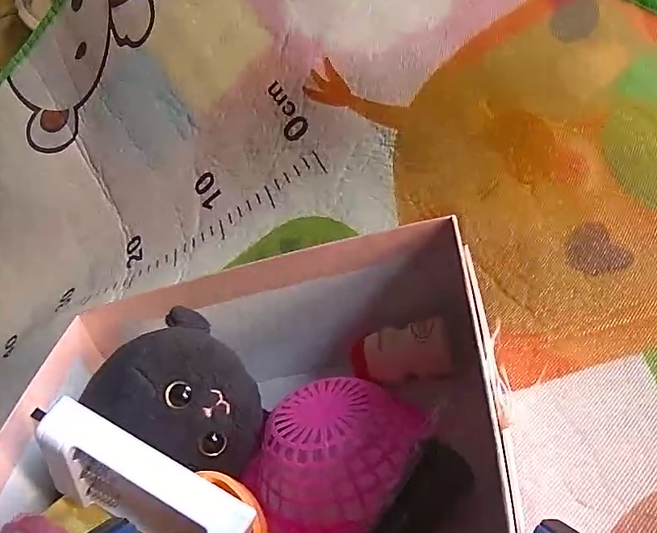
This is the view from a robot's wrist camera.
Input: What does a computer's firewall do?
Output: It filters network traffic to block unwanted connections.
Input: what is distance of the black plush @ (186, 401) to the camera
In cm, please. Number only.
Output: 20.8
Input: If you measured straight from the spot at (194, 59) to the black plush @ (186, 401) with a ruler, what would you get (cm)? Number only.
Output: 32.5
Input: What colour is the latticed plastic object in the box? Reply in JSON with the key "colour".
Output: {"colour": "pink"}
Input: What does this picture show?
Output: It shows an open box of toys and assorted items on a printed play mat.
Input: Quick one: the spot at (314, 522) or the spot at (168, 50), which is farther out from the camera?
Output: spot at (168, 50)
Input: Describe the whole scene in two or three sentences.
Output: An open box holding a dark round plush toy, a bright pink latticed plastic item, a white device and a few other things sits on a colourful mat. The mat is printed with cartoon animals and a ruler marked in centimetres.
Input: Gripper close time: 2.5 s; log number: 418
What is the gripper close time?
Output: 2.5 s
